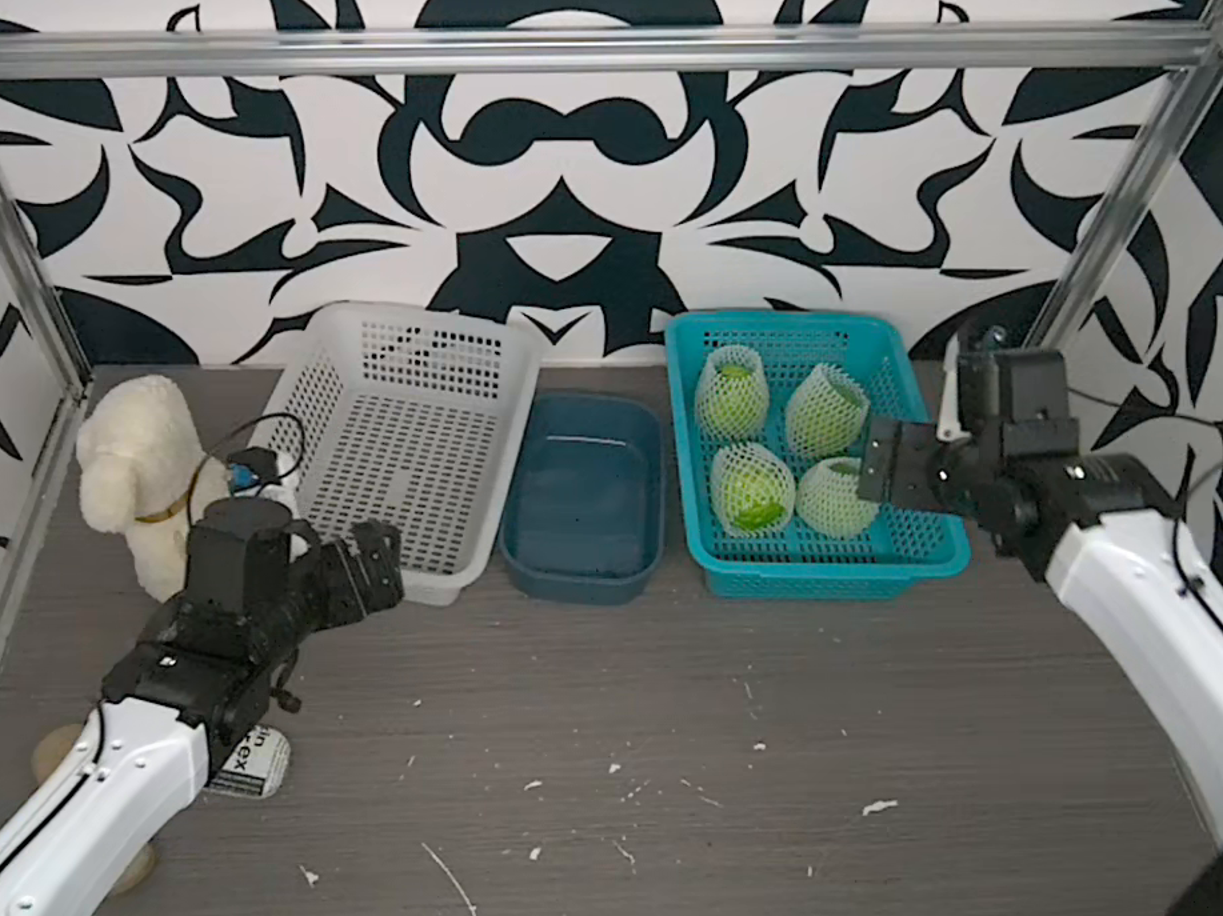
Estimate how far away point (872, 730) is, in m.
0.946
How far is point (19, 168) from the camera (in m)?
1.053
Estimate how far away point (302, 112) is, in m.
1.018
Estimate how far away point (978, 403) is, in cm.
66.0
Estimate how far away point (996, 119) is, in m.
1.025
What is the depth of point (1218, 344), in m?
0.965
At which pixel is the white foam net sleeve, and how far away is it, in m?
(731, 390), 1.095 m
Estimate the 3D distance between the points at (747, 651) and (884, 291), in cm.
48.6
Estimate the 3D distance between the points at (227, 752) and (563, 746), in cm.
39.9
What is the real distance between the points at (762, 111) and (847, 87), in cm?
8.4
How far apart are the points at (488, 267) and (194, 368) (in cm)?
39.6
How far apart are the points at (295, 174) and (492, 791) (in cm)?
66.0
